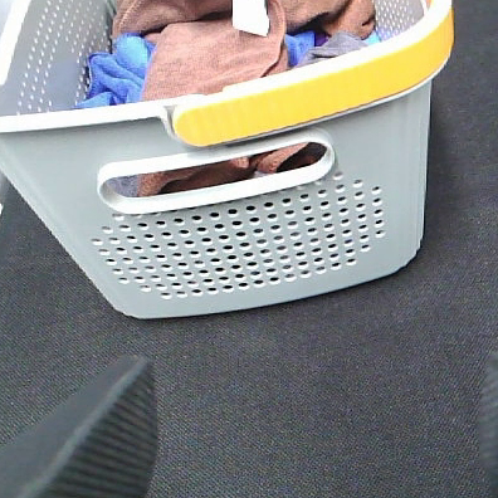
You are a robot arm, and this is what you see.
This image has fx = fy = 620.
Test item: indicate whether the blue cloth at x=117, y=72 is located left or right of the gripper.
left
How far should you strafe to line up with the reddish-brown towel at x=219, y=44? I need it in inches. No need to be exact. Use signs: + is left.
3
According to the camera on the gripper, do we move up or down to point at the reddish-brown towel at x=219, y=44?
up
how far ahead of the gripper tips is the blue cloth at x=117, y=72 along its axis
I need it in inches. No need to be exact.
16
What's the depth to the reddish-brown towel at x=219, y=44? I need it in inches. No need to be exact.
18
